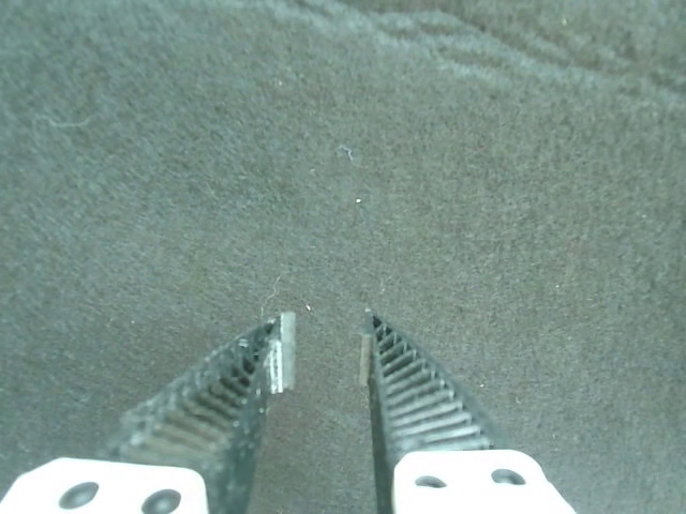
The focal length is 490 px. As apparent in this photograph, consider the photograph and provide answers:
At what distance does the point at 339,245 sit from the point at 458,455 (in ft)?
0.42

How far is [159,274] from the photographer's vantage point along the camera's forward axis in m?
0.20

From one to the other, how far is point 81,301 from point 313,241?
0.10m

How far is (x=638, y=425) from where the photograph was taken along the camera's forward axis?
0.22 meters

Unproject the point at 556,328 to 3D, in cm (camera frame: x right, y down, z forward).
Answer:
(9.8, 3.4, 21.1)

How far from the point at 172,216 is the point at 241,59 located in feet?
0.22

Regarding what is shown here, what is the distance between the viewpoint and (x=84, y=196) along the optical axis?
197 mm

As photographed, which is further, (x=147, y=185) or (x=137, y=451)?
(x=147, y=185)

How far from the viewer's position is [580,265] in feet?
0.67

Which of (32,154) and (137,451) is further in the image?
(32,154)

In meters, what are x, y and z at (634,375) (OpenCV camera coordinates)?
(0.134, 0.056, 0.216)

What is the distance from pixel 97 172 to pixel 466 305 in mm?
162

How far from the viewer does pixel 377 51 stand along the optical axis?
18.3 centimetres

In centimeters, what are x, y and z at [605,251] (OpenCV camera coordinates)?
(11.3, 0.1, 20.2)

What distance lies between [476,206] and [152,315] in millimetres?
144

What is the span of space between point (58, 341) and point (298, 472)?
0.12 metres

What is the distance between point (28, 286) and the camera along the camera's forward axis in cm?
20.8

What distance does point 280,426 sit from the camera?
0.22 meters

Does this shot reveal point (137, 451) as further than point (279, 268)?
No

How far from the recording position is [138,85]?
0.612ft

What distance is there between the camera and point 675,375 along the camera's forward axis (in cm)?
21.5
